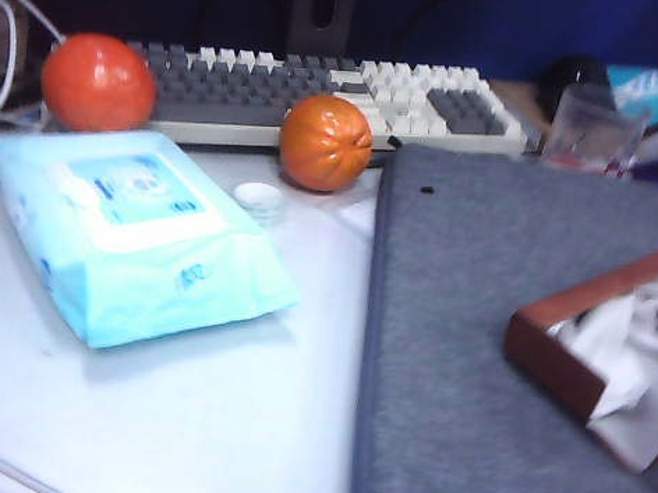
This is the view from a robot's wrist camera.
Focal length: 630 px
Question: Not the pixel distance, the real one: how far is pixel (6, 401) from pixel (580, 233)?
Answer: 38.7 cm

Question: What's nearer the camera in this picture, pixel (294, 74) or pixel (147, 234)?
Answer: pixel (147, 234)

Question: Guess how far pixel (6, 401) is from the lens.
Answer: 30.1 cm

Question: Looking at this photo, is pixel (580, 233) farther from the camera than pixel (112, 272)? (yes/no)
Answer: yes

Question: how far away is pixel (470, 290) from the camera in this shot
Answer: 40.0 cm

